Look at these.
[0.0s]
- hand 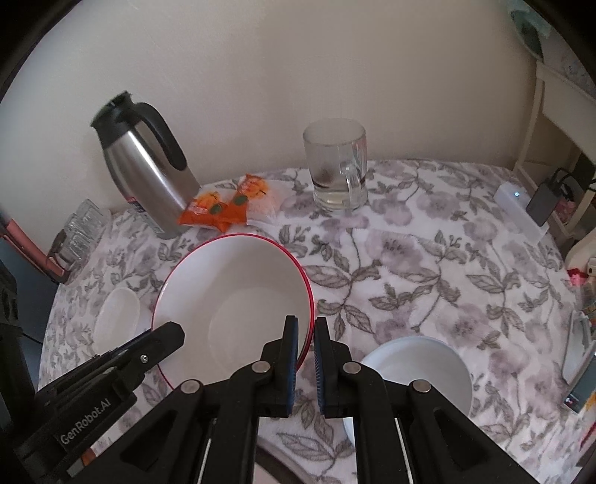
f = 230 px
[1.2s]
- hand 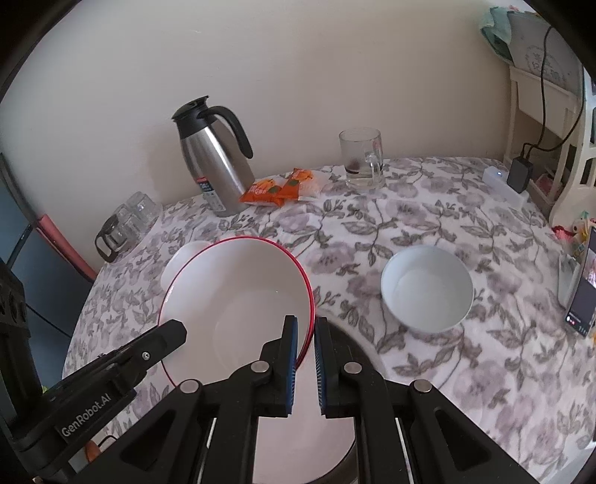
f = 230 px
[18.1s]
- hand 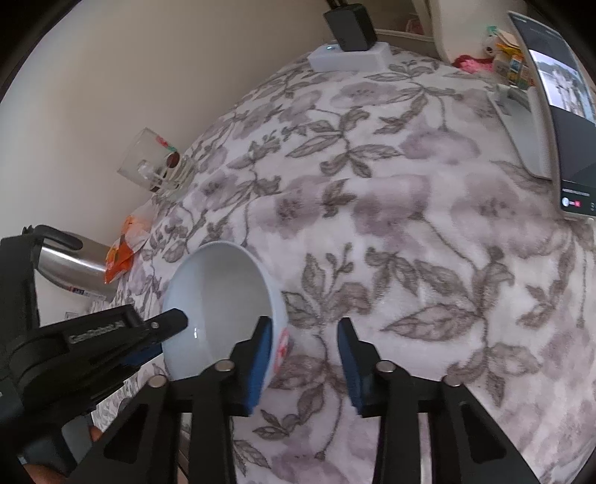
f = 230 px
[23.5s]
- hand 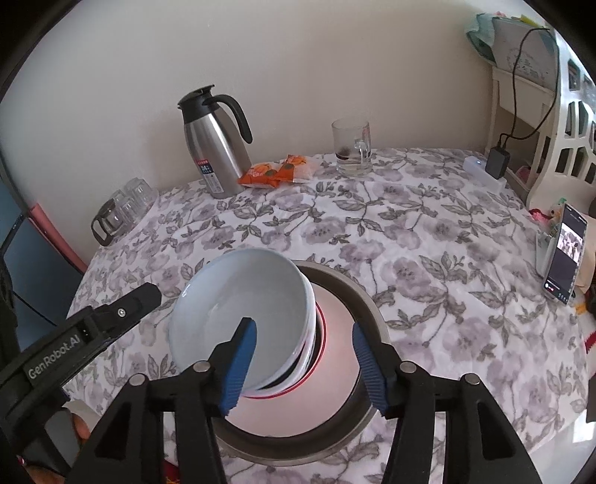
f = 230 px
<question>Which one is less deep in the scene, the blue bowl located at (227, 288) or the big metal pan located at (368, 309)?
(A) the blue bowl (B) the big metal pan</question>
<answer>A</answer>
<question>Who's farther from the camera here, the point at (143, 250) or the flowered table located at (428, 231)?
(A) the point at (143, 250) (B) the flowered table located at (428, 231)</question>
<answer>A</answer>
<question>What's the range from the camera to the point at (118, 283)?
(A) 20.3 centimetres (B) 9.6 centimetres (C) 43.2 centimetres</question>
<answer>C</answer>
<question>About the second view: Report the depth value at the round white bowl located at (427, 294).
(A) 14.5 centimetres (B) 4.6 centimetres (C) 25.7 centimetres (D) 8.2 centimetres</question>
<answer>C</answer>
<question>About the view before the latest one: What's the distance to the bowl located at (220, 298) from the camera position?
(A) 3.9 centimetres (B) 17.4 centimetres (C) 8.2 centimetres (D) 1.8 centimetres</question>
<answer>B</answer>
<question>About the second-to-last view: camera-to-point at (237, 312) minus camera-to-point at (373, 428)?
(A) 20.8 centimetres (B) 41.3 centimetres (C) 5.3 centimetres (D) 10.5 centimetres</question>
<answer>C</answer>
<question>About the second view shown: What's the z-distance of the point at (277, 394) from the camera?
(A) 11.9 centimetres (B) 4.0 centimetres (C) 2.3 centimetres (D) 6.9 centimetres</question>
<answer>D</answer>
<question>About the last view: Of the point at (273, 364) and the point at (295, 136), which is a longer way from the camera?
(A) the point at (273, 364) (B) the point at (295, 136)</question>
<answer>B</answer>
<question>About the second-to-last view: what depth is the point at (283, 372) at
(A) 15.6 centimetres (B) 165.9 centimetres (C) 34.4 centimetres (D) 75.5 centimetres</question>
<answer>A</answer>
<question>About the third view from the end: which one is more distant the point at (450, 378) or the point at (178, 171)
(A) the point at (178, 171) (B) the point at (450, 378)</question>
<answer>A</answer>
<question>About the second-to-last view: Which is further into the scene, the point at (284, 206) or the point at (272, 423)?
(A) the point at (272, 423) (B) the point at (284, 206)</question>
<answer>B</answer>
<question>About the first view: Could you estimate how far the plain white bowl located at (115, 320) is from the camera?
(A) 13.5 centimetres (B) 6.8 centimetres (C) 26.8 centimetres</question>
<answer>C</answer>
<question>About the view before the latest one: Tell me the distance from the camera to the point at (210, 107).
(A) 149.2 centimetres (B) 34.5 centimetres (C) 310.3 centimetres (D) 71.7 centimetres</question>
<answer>B</answer>
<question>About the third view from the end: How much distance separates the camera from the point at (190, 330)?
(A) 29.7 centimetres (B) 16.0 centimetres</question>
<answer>B</answer>
